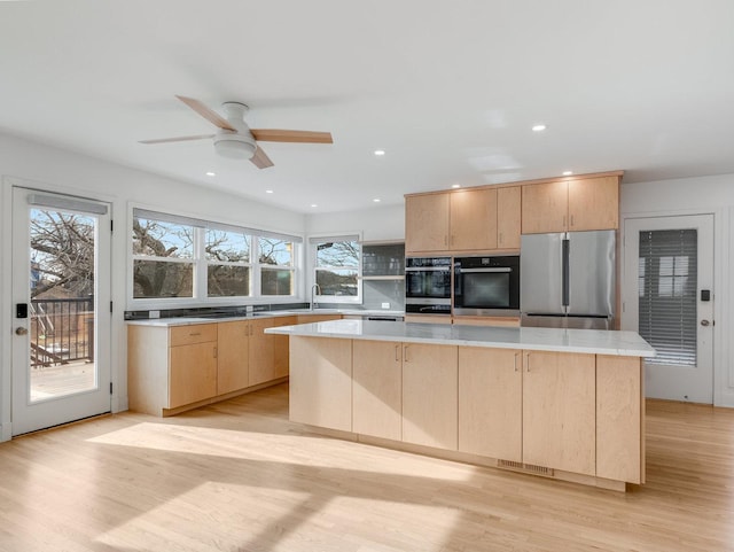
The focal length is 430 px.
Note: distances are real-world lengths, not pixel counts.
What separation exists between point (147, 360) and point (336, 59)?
338 cm

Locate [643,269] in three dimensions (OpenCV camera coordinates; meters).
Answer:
(3.14, -0.08, 4.85)

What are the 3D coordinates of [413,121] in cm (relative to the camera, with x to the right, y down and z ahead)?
(33, -110, 303)

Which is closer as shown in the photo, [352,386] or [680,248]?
[352,386]

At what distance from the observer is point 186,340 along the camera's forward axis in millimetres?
4184

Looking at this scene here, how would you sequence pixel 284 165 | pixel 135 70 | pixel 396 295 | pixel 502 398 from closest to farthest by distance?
pixel 135 70 < pixel 502 398 < pixel 284 165 < pixel 396 295

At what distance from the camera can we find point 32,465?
2.90m

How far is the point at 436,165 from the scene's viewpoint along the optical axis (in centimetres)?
414

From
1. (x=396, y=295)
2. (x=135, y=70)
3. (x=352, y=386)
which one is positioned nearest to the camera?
(x=135, y=70)

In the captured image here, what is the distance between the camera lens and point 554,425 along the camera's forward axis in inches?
105

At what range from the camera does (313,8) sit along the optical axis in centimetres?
181

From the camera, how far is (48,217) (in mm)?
3680

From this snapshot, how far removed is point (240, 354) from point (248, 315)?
0.67 meters

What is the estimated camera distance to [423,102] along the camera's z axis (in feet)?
8.95

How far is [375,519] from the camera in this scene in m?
2.25

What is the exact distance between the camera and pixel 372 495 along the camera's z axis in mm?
2516

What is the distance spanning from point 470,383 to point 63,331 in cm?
351

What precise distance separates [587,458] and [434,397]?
100cm

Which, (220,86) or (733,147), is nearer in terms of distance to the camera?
(220,86)

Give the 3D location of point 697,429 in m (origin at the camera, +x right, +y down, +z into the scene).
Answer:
(2.86, 1.33, 3.70)

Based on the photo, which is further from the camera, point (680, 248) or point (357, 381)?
point (680, 248)

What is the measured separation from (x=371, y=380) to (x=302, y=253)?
399 cm

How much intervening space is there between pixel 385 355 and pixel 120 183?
3130 millimetres
